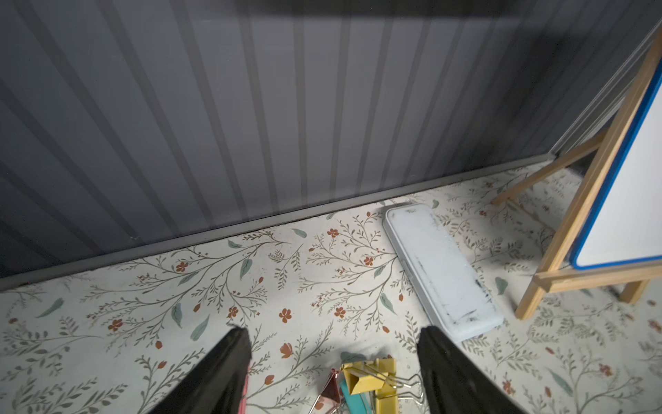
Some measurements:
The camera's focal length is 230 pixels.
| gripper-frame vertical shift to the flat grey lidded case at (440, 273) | down by 14 cm |
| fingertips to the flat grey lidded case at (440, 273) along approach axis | 19 cm |
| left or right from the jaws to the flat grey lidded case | right |
